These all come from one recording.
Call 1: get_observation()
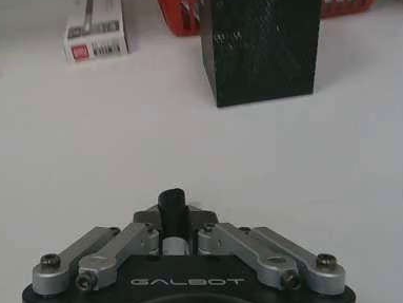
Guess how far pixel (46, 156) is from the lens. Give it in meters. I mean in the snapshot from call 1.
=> 0.280 meters
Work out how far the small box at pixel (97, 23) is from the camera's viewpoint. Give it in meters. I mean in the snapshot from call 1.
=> 0.385 meters
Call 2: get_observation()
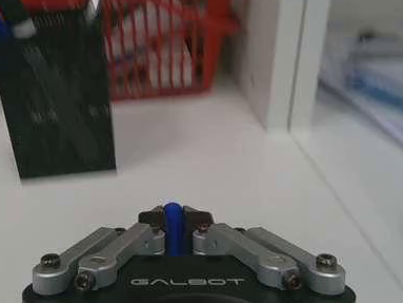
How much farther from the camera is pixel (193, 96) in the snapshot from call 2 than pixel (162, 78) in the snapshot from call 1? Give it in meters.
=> 0.072 meters
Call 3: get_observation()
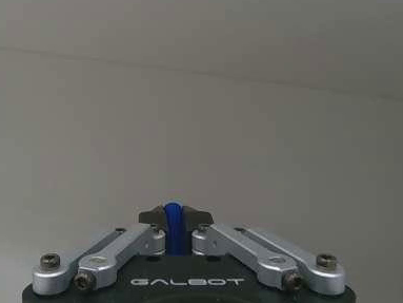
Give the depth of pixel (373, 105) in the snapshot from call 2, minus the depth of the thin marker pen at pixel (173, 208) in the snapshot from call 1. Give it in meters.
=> 0.173 meters
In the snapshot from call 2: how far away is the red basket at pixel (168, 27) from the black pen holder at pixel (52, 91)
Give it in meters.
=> 0.141 meters
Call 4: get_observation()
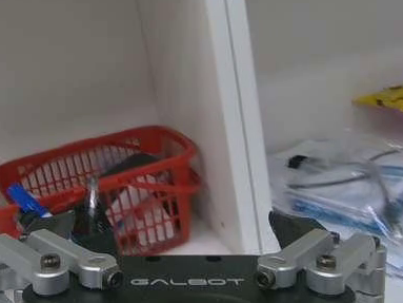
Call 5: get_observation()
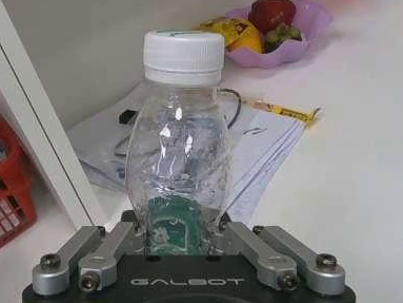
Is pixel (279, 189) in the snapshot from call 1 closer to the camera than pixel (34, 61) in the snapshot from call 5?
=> Yep
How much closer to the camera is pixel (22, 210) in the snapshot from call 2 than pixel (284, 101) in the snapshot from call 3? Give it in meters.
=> 0.109 meters
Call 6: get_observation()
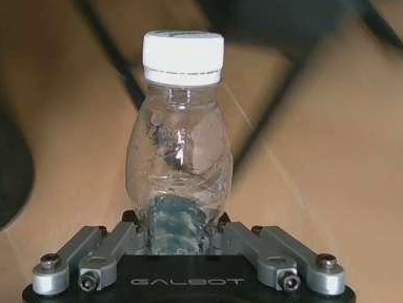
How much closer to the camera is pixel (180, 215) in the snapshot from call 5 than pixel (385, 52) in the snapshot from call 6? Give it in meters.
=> 0.625 meters
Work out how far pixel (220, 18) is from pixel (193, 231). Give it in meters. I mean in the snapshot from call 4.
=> 0.273 meters
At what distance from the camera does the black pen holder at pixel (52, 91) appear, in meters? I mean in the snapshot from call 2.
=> 0.259 meters
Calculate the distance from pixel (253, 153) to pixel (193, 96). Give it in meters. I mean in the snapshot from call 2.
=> 0.112 meters
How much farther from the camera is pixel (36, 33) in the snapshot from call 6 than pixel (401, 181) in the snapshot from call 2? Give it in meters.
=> 0.413 meters
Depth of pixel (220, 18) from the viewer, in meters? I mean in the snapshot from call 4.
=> 0.368 meters
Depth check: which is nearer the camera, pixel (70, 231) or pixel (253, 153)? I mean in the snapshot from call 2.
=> Pixel (70, 231)
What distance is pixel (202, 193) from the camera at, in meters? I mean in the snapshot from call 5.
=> 0.170 meters
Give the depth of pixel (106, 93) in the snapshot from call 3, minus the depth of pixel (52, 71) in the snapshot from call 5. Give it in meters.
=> -0.263 meters
